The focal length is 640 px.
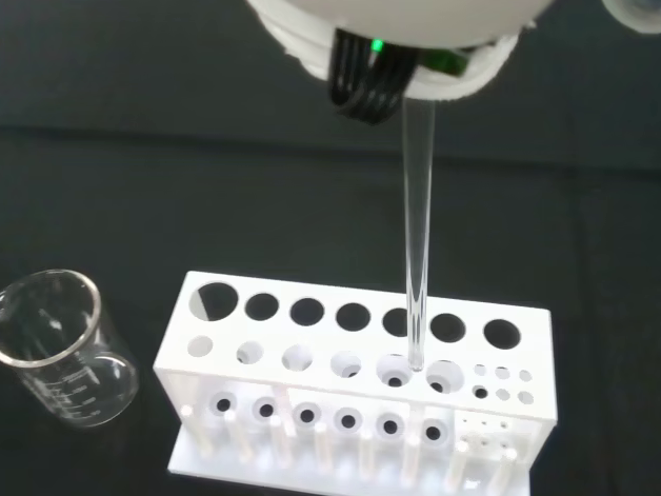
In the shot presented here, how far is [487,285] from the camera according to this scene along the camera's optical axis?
51.2 centimetres

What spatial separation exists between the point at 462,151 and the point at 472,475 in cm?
30.9

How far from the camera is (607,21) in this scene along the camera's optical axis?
2.385 ft

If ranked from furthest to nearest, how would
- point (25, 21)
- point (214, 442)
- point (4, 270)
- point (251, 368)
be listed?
point (25, 21) > point (4, 270) > point (214, 442) > point (251, 368)

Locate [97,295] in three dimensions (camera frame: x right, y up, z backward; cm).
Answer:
(-14.4, -2.9, -40.0)

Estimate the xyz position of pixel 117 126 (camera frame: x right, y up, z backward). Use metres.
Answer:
(-0.211, 0.120, -0.642)

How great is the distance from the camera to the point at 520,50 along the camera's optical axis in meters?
0.701

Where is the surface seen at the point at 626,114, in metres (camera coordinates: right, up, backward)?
(0.288, 0.130, -0.630)

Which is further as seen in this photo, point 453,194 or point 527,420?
point 453,194

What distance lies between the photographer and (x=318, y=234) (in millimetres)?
550

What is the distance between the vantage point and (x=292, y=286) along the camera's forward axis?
411 mm

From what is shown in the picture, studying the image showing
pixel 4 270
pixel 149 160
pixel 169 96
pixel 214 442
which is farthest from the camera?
pixel 169 96

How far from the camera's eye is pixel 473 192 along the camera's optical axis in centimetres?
57.4

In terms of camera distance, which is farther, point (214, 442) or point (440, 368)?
point (214, 442)

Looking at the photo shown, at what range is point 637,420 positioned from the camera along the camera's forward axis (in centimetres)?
44.0

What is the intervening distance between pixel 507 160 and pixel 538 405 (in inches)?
11.73

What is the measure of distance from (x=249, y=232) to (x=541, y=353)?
0.895 ft

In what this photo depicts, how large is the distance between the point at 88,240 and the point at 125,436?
0.610 ft

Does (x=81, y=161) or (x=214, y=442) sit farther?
(x=81, y=161)

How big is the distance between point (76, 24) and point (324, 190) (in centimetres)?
39.3

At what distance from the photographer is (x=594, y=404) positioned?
448mm

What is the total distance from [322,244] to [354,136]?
0.449 feet

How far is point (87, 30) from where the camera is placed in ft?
2.447
